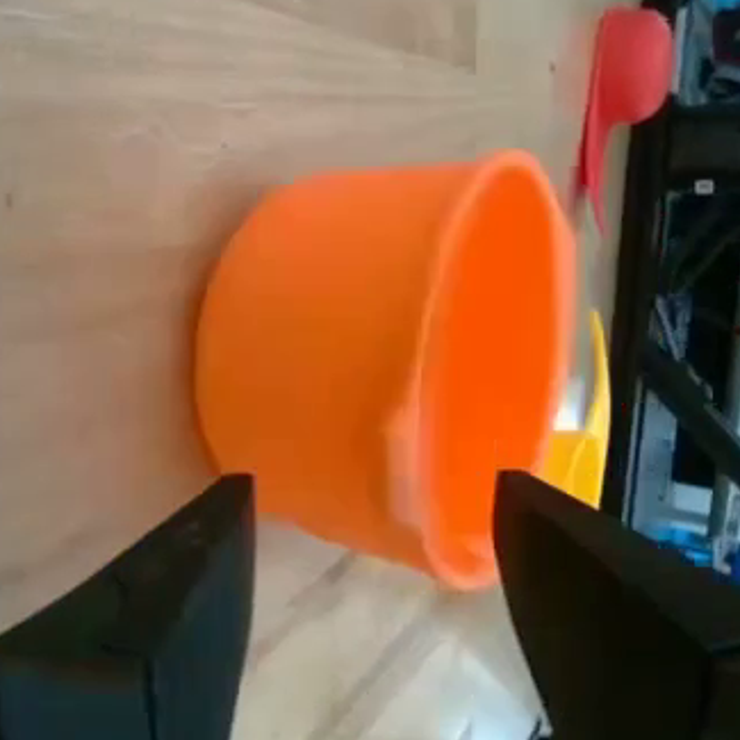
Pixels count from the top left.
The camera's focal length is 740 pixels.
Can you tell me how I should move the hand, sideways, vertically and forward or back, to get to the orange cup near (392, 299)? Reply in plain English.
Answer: 0.2 inches right, 1.1 inches up and 0.5 inches forward in the gripper frame.
